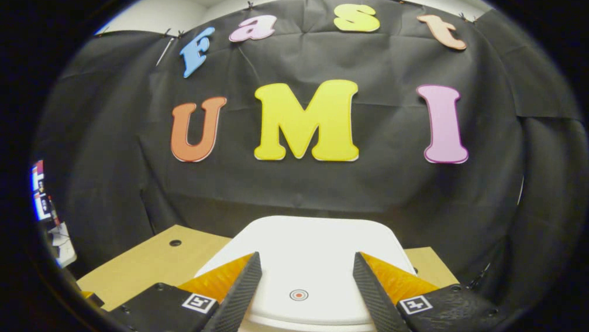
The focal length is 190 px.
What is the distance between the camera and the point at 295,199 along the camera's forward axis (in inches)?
24.22

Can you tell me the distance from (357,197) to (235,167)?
1.452ft

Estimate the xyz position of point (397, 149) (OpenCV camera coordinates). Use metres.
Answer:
(0.307, -0.064, 0.500)

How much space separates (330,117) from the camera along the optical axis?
0.562 meters

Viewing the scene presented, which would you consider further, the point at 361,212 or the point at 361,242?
the point at 361,212

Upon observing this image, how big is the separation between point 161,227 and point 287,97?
0.993 metres

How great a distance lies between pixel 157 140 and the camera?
74.9cm

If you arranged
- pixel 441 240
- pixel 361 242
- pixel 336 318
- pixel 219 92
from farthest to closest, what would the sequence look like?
pixel 219 92, pixel 441 240, pixel 361 242, pixel 336 318

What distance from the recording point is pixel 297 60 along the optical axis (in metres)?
0.587

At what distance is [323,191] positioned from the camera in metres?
0.588

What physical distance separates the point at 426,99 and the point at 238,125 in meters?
0.651

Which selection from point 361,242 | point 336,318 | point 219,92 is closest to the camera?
point 336,318

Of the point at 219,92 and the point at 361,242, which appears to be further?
the point at 219,92

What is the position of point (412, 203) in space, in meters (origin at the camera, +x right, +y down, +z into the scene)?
(0.373, 0.130, 0.498)

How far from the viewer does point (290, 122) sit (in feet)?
1.971

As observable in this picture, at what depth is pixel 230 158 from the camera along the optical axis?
665 millimetres

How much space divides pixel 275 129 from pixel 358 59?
41.0cm

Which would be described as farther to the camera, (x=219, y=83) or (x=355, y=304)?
(x=219, y=83)

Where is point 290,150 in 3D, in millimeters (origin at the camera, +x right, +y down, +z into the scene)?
(-14, -59, 612)

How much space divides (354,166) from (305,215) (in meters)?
0.245

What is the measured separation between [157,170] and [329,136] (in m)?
0.835

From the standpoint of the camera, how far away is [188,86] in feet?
2.377

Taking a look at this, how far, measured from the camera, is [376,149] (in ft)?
1.726
